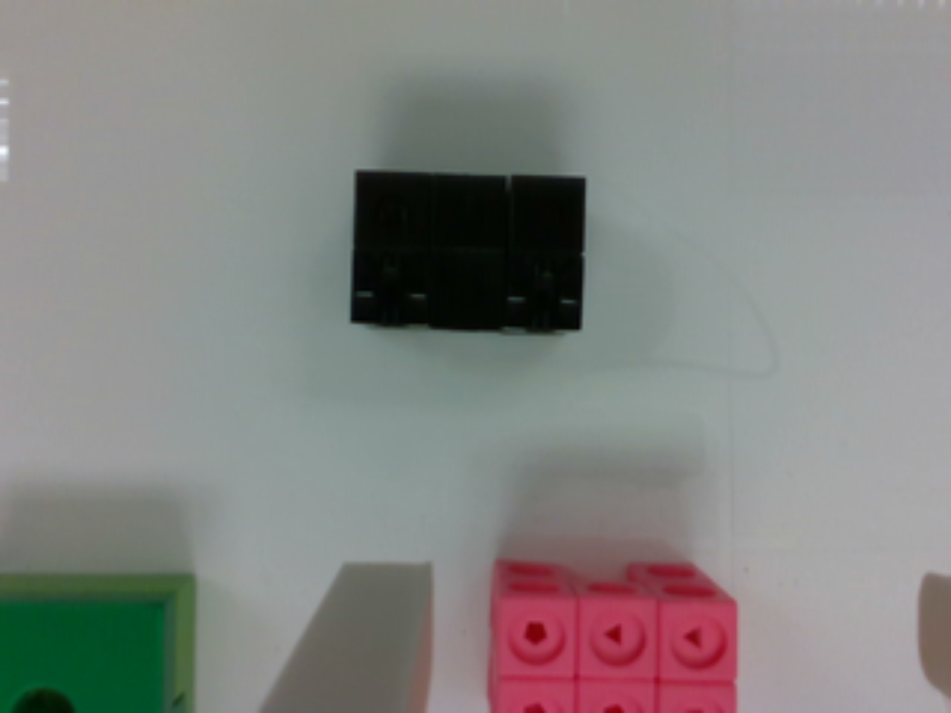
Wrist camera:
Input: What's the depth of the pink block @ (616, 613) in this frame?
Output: 22.5 cm, roughly.
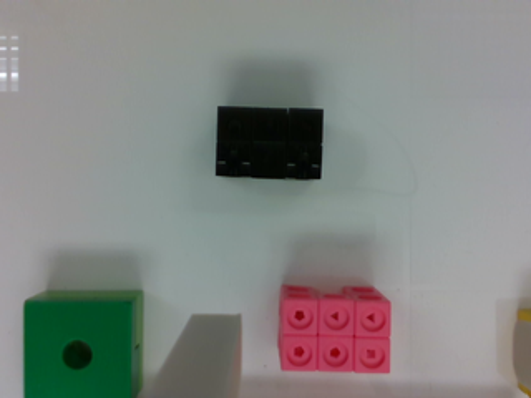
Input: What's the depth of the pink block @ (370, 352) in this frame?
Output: 28.4 cm, roughly.
